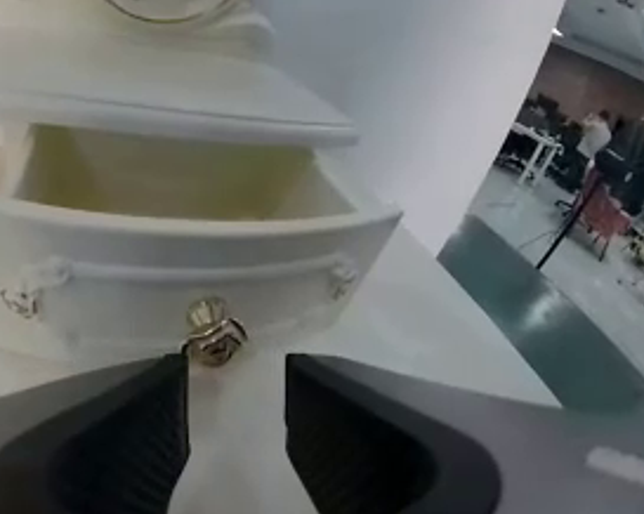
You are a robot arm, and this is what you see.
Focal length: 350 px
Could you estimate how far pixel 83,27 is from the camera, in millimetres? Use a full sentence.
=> In camera coordinates, pixel 83,27 has a depth of 167 millimetres.
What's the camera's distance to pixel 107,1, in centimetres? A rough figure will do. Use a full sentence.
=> Seen from the camera, pixel 107,1 lies at a depth of 16 centimetres.
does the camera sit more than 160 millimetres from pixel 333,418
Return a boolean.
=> false
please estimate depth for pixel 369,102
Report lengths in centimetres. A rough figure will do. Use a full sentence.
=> The z-distance from the camera to pixel 369,102 is 40 centimetres.
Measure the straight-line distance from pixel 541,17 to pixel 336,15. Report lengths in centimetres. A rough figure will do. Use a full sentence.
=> A string stretched from pixel 541,17 to pixel 336,15 would measure 40 centimetres.
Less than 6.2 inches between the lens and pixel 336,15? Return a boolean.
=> false
